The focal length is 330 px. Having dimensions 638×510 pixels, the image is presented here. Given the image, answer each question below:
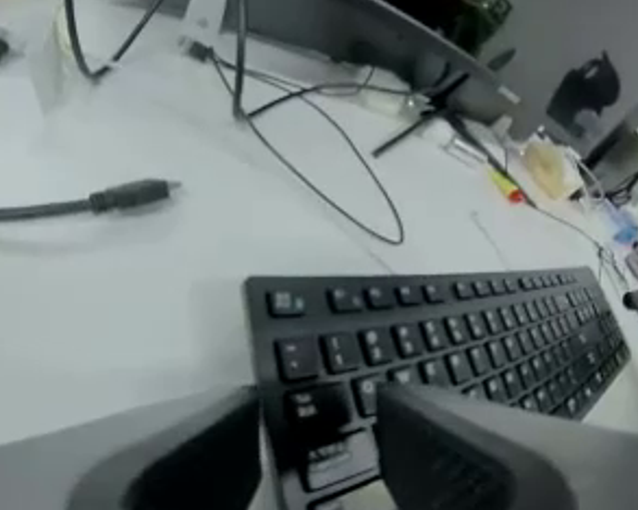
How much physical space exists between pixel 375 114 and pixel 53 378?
38.5 centimetres

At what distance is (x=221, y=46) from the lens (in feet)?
1.034

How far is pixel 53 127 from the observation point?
16.6 centimetres

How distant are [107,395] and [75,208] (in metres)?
0.098

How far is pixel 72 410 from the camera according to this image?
0.115m

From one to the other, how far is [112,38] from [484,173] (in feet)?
1.590

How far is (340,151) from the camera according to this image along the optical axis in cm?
29.6

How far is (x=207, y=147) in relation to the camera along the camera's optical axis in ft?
0.729

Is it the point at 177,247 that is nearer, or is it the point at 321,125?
the point at 177,247

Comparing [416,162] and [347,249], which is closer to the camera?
[347,249]

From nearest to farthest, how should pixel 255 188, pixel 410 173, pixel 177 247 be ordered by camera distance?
pixel 177 247 → pixel 255 188 → pixel 410 173

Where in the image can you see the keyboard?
[449,332]

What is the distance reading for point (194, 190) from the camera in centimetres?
19.9

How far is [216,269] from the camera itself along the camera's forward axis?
0.180m

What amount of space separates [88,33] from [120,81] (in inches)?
3.71

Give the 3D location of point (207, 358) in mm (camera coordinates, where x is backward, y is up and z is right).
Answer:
(-154, -51, -54)

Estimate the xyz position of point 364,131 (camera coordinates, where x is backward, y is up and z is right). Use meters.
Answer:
(-0.337, 0.133, 0.050)

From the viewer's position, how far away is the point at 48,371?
117 millimetres
